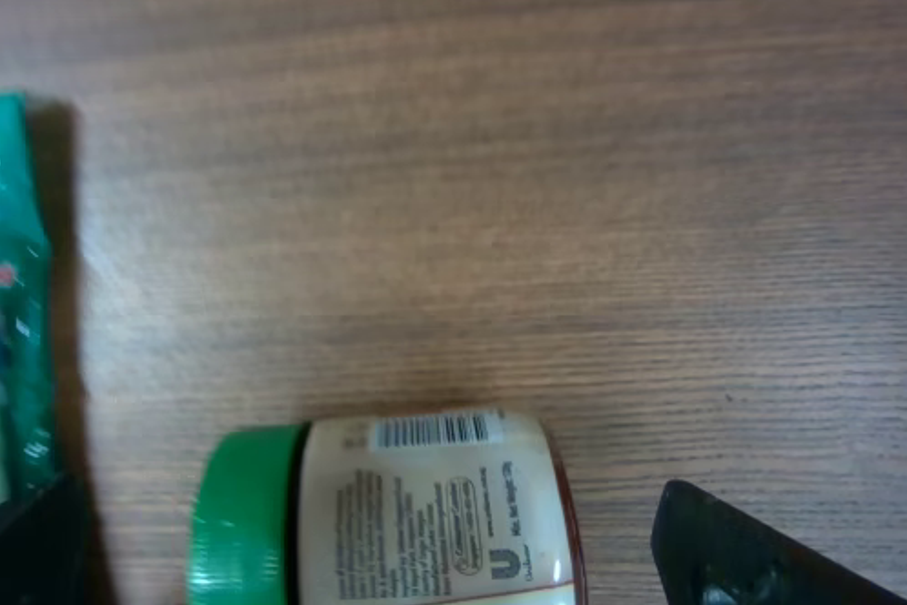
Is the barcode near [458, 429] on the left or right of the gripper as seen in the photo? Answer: Right.
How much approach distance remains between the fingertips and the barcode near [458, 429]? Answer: Approximately 1.7 inches.
